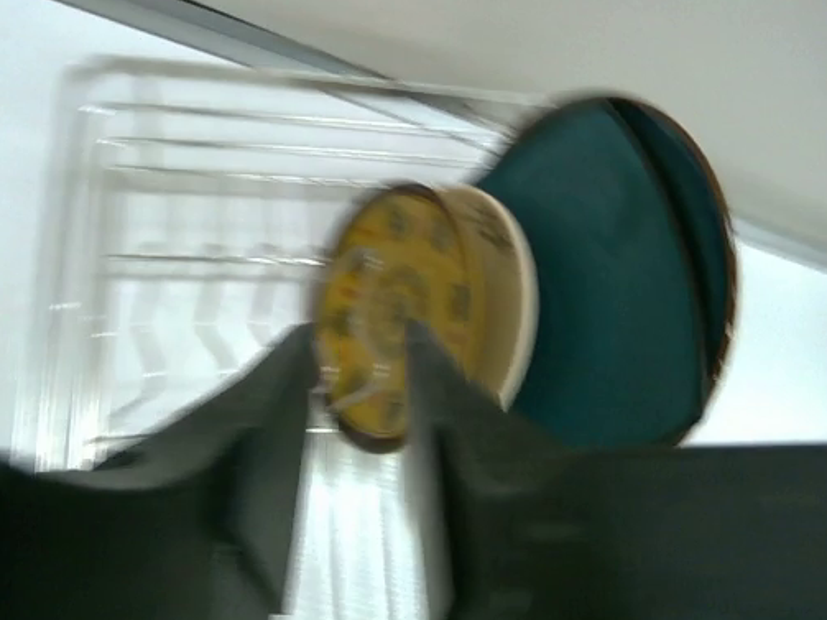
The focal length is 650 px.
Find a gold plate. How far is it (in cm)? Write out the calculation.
Pixel: (405, 263)
Edges: (393, 188), (406, 422)
Size in the image = √((406 − 393)² + (422 − 188)²) = 234 px
Actual size ≈ 13.1 cm
Depth = focal length × actual size / size in the image = 650 × 13.1 / 234 = 36.4 cm
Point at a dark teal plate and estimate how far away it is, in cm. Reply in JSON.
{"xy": [686, 175], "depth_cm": 28.2}
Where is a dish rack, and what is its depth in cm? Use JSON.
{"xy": [207, 181], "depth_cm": 45.2}
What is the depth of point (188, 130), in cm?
46.5
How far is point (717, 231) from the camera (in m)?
0.27
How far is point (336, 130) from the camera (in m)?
0.50
